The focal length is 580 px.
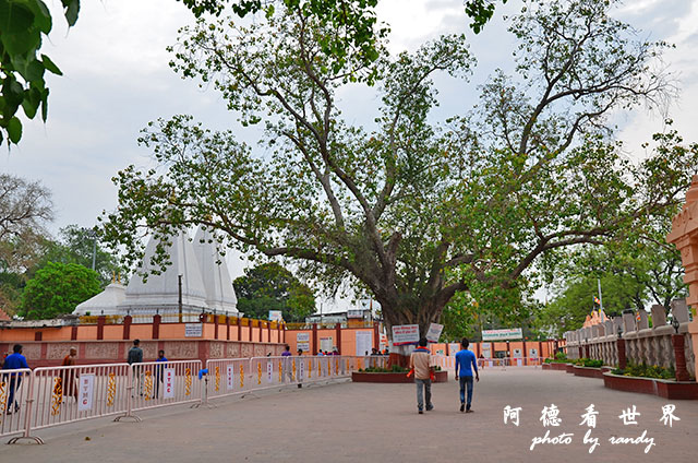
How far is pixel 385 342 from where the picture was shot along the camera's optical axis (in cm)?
4875

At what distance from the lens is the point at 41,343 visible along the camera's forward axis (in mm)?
35594

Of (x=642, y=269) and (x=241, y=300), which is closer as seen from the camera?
(x=642, y=269)

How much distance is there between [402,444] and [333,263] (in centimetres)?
1412

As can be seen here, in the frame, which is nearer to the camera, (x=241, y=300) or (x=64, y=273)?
(x=64, y=273)

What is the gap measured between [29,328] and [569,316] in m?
41.2

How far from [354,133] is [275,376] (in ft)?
29.5

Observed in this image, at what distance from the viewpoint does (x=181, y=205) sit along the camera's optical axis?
19.8m

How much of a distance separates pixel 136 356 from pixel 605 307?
37.4m

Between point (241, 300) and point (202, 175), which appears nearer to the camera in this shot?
point (202, 175)

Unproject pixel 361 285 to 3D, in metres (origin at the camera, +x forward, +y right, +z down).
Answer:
(24.98, 0.54, 2.33)

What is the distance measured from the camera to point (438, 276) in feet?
74.9

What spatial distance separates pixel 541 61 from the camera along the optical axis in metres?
20.5

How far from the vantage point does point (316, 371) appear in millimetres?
22875

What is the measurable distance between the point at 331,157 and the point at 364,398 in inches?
337

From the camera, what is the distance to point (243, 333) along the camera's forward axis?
37.3 m

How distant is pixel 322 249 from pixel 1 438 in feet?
42.8

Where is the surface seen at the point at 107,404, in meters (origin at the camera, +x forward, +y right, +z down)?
(10.72, -4.47, 3.20)

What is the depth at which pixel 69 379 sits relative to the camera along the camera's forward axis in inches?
385

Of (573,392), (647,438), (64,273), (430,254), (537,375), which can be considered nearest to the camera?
(647,438)

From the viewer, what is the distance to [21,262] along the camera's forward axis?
37.1m

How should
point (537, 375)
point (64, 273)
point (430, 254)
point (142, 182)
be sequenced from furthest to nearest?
point (64, 273) → point (537, 375) → point (430, 254) → point (142, 182)

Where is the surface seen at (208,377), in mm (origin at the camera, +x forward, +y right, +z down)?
(14461, -3498, 3634)
